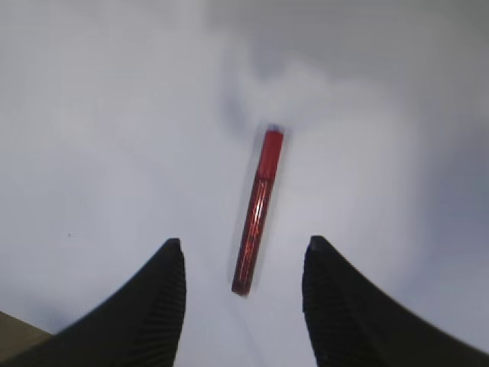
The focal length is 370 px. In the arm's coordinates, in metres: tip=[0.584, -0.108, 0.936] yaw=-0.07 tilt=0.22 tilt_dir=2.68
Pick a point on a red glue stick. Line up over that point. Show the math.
Red glue stick: pixel (258, 210)
Where the gripper would land: (281, 139)
Gap right in the picture: about -0.013 m
Gap up in the picture: about -0.049 m
Picture right, in the arm's axes = (cos(yaw), sin(yaw)) = (cos(-0.07), sin(-0.07)) = (0.998, -0.070)
Picture up, in the arm's axes = (-sin(yaw), cos(yaw)) = (0.070, 0.998)
Move = gap right * picture right + gap up * picture up = -0.013 * (0.998, -0.070) + (-0.049) * (0.070, 0.998) = (-0.016, -0.048) m
New position = tip + move = (0.584, -0.108) + (-0.016, -0.048) = (0.568, -0.156) m
Distance to move = sqrt((-0.016)^2 + (-0.048)^2) = 0.051 m
Lined up already (within 0.02 m)? 0.051 >= 0.02, so no
